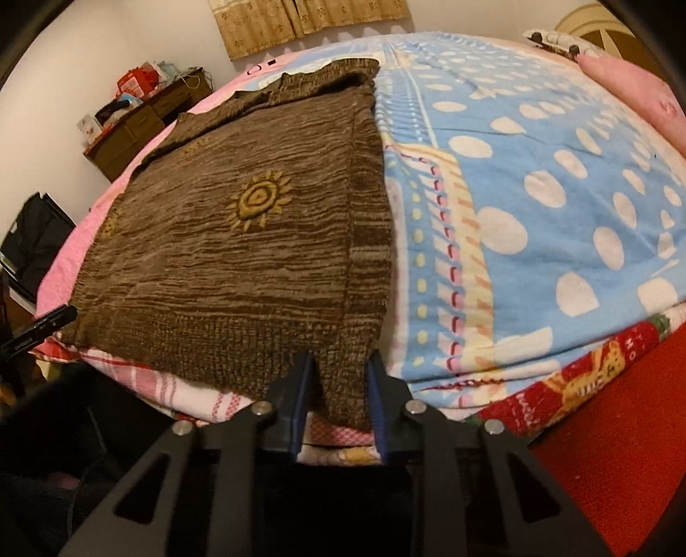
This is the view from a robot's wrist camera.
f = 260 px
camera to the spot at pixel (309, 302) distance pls 0.119 m
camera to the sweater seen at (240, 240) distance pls 0.149 m
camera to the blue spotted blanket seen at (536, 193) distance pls 0.113 m
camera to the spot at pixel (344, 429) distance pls 0.099 m
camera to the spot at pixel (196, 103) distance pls 1.503 m
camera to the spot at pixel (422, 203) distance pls 0.133 m
